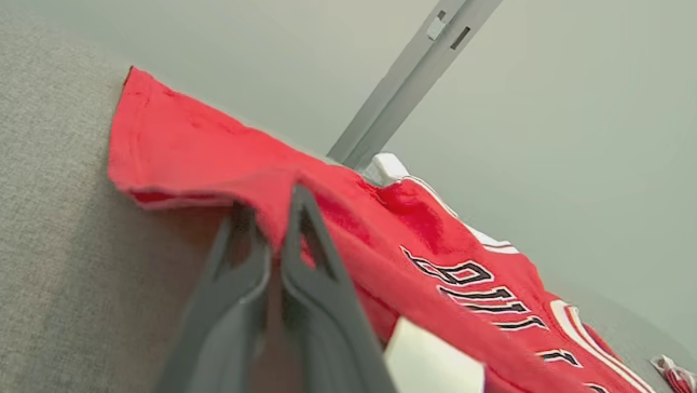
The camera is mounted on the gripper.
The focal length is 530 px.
(1) Point x=74, y=35 is it farther from camera than point x=315, y=342?
[A] No
[B] Yes
Solution: [B]
(2) Find the distance between point x=69, y=157 and the camera.
[A] 158mm
[B] 258mm
Solution: [B]
(3) Distance of point x=210, y=377 from the lens?
[A] 144mm
[B] 96mm
[C] 64mm
[D] 43mm
Solution: [C]
(4) How far is point x=210, y=377 located from point x=103, y=323?
[A] 270mm
[B] 443mm
[C] 164mm
Solution: [C]
(5) farther from camera: point x=103, y=323 than point x=682, y=329?
[A] No
[B] Yes
Solution: [A]
